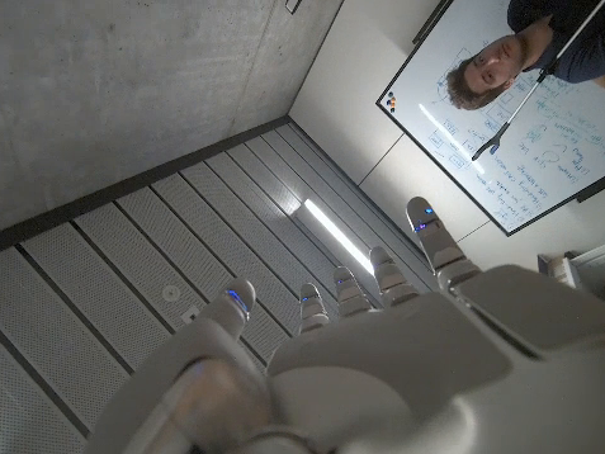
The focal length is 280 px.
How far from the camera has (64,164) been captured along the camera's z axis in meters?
1.153

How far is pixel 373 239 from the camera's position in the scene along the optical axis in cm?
226.5

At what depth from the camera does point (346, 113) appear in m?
2.371

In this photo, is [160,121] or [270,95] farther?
[270,95]

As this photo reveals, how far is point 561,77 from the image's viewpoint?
41.23 inches

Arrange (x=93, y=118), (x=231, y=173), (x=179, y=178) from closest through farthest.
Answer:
(x=93, y=118), (x=179, y=178), (x=231, y=173)

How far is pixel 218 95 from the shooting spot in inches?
65.96

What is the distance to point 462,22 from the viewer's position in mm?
1552

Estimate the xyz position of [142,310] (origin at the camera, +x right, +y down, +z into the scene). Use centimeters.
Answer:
(-71.1, 34.1, 122.6)

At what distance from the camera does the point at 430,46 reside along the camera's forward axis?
65.67 inches

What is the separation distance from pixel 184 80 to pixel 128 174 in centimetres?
54.6

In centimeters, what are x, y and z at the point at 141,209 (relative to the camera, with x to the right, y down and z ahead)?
(-84.9, -8.0, 147.5)

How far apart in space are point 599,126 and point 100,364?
8.123ft

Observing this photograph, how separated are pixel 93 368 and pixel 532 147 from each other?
2336 mm

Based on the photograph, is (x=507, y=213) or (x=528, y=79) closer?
(x=528, y=79)

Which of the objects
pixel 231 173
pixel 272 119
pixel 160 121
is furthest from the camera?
pixel 272 119

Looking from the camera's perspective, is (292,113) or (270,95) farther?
(292,113)

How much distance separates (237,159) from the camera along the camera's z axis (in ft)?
6.688

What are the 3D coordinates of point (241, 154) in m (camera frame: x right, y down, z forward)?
(-0.449, -0.489, 2.086)

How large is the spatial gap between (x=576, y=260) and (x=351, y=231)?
4.567 feet

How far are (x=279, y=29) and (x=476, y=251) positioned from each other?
2.037 m

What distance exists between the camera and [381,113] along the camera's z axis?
2.222 m

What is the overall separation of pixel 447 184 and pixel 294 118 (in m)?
1.413
